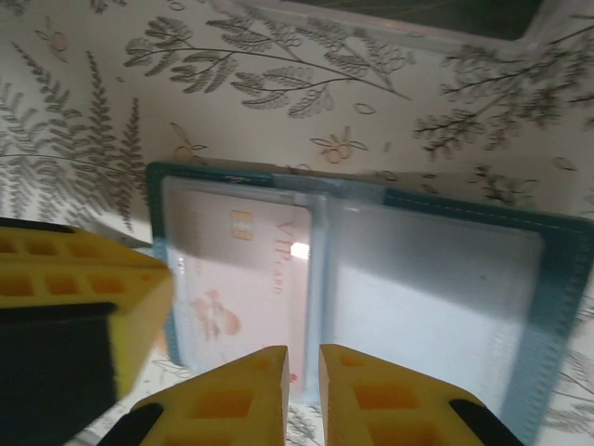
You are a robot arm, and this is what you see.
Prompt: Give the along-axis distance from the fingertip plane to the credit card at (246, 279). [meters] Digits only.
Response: 0.052

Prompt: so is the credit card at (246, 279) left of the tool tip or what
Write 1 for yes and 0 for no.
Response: 1

